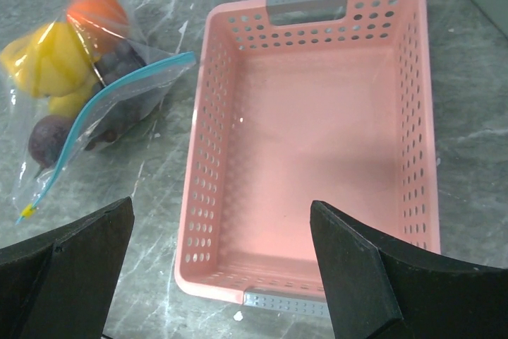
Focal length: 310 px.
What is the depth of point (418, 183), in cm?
25.7
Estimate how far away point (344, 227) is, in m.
0.104
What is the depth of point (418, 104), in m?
0.264
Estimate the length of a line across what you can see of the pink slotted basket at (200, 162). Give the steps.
True span ~ 20.8 cm
Edges: (188, 158), (434, 158)
Apparent span = 434 - 188 = 246 px
